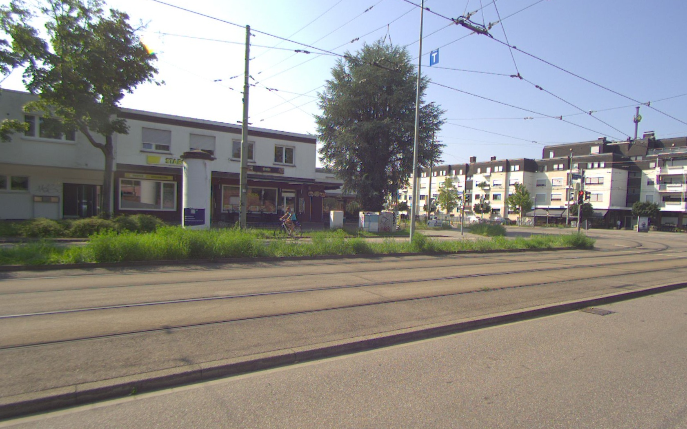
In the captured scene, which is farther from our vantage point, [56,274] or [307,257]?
[307,257]

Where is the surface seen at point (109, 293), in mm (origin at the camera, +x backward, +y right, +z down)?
(-6324, -3738, 1211)

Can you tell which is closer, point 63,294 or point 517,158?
point 63,294

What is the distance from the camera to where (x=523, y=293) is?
775cm

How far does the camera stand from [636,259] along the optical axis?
49.6ft

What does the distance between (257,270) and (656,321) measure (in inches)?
294

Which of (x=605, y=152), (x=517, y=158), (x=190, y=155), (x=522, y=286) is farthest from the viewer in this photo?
(x=517, y=158)

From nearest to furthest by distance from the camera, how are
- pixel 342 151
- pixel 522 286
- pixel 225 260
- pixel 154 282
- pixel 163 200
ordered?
1. pixel 154 282
2. pixel 522 286
3. pixel 225 260
4. pixel 163 200
5. pixel 342 151

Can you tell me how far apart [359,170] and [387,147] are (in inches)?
243

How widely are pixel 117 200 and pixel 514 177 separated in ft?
240

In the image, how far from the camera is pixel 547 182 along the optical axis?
256 ft

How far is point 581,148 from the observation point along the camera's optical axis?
76209 millimetres

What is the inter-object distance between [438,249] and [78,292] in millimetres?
11950

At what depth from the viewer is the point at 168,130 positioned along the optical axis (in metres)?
26.0

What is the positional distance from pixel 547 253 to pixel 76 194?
26790 millimetres

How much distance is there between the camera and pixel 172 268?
9169 millimetres

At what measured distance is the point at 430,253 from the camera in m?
14.4

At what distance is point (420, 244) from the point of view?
49.4ft

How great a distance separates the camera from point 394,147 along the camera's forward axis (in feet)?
143

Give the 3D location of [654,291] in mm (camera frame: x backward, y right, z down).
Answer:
(-9015, 6908, 1648)

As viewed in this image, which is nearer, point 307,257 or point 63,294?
point 63,294

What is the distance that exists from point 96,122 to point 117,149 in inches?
298

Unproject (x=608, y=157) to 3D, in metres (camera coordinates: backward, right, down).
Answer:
(-70.02, 45.47, -9.44)
